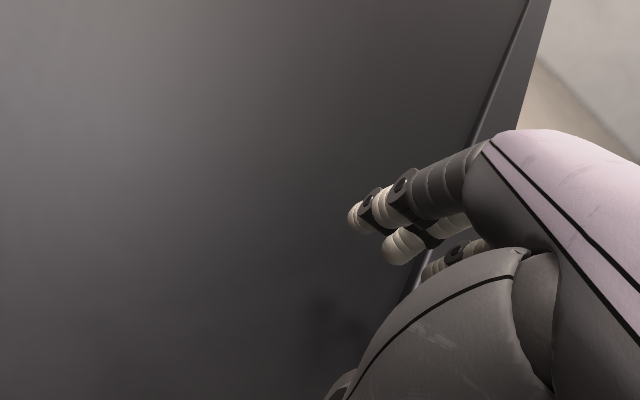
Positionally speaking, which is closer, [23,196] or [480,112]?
[23,196]

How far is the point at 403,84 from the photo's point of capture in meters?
0.36

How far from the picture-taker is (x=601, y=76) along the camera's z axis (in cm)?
329.6

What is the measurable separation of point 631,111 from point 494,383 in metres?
3.97

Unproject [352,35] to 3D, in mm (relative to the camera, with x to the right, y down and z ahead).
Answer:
(24, -123, 355)

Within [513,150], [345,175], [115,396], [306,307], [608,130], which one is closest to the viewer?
[513,150]

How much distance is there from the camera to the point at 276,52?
0.29 meters

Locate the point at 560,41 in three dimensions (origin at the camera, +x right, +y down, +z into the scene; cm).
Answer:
(165.8, -109.3, 328.2)

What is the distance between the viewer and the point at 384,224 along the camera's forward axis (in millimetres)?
179

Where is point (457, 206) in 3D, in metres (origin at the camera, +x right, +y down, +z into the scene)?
(0.041, 0.002, 0.140)

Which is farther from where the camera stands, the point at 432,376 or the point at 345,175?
the point at 345,175

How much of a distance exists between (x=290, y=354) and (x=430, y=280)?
0.13 m

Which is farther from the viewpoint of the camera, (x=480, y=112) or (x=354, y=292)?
(x=480, y=112)

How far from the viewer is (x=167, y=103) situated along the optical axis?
0.741 ft

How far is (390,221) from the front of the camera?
174 millimetres

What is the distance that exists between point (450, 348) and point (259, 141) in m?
0.19

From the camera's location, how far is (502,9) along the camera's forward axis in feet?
1.96

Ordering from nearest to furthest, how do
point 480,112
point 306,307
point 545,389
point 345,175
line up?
point 545,389 → point 306,307 → point 345,175 → point 480,112

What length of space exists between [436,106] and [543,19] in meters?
0.38

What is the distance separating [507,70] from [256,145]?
12.98 inches

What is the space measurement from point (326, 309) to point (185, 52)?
15.0 cm

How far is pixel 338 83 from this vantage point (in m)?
0.31

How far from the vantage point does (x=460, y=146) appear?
36.3 centimetres
